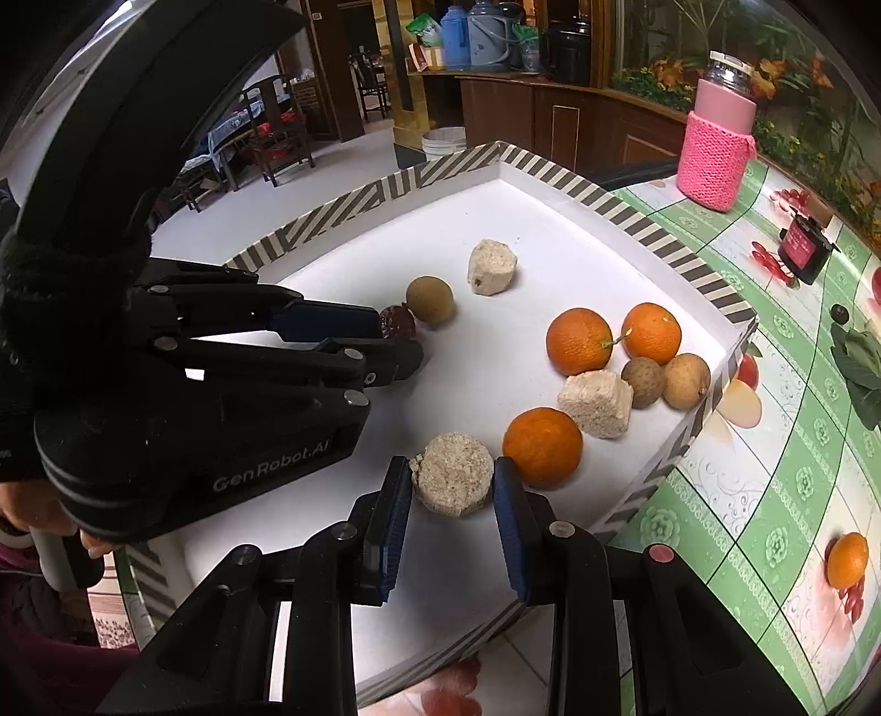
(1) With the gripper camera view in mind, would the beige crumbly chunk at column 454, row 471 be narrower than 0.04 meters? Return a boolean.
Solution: True
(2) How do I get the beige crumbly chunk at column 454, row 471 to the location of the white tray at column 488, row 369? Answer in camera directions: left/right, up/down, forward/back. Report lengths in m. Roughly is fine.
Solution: Right: 0.02 meters, up: 0.04 meters, forward: 0.04 meters.
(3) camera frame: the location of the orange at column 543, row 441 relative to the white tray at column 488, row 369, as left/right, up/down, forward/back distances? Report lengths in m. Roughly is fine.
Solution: Right: 0.02 meters, down: 0.03 meters, back: 0.04 meters.
